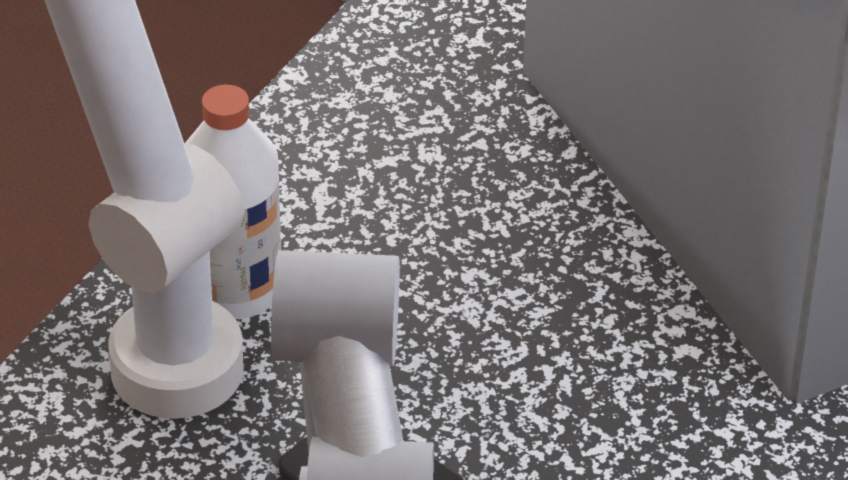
Using depth, how far is the spot at (326, 142) from the spot at (833, 30)? Round it.
Answer: Around 0.5 m.
the depth at the spot at (764, 82)? Round it.
Answer: The camera is 1.8 m from the spot at (764, 82).
quick check: the spot at (833, 30) or the spot at (326, 142) closer to cam?
Answer: The spot at (833, 30) is the nearer one.
The spot at (20, 325) or the spot at (154, 378): which one is nearer the camera?
Answer: The spot at (154, 378), it seems.
